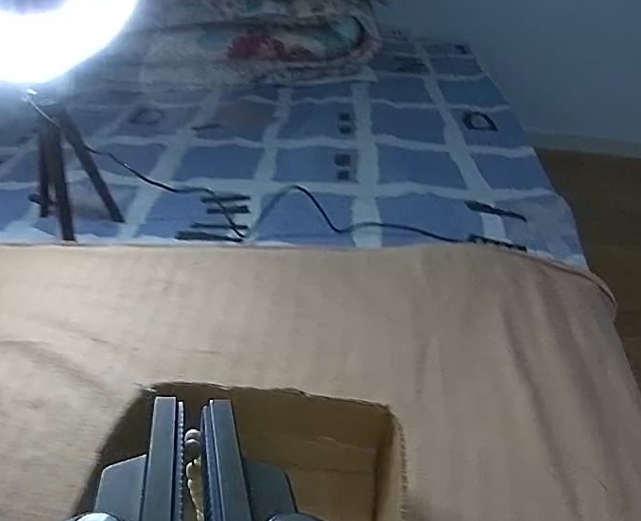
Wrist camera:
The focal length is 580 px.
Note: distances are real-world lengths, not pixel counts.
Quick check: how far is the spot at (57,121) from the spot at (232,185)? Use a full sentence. The estimated distance from the spot at (232,185) to the spot at (57,121) is 25.6 cm.
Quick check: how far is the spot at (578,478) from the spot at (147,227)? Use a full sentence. The estimated distance from the spot at (147,227) to the spot at (578,478) is 53.7 cm.
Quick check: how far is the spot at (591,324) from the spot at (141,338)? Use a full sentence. The estimated distance from the spot at (141,338) to the spot at (591,324) is 42.2 cm.
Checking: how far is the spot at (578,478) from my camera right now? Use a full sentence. The spot at (578,478) has a depth from the camera of 37.2 cm.
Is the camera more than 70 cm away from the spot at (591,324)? no
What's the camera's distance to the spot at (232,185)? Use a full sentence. The camera's distance to the spot at (232,185) comes out to 76.9 cm.
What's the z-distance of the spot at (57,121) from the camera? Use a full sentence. Seen from the camera, the spot at (57,121) lies at a depth of 58.7 cm.
